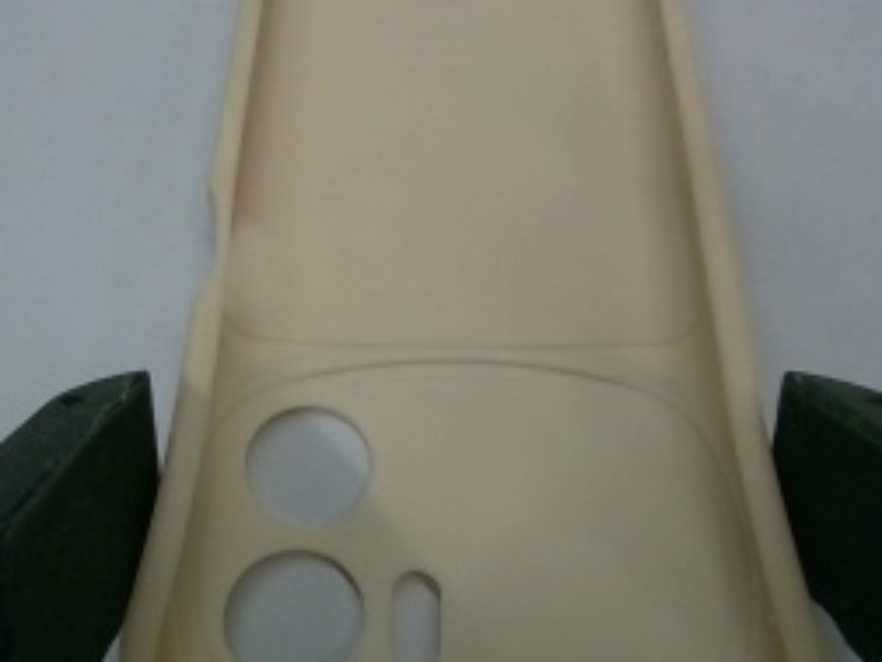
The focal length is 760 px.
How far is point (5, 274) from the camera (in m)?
0.13
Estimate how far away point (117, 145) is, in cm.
14.2
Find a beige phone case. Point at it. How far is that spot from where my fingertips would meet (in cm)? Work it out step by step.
Where the fingertips would meet: at (453, 407), depth ≈ 11.2 cm
Beige phone case: at (477, 380), depth ≈ 10.0 cm
Forward = object depth - fingertip depth = 10.0 - 11.2 = -1.2 cm
Right of the fingertips ≈ 0.2 cm
Down from the fingertips ≈ -0.4 cm
Distance = √(forward² + right² + down²) = √((-1.2)² + 0.2² + (-0.4)²) = 1.3 cm
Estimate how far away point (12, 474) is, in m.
0.07
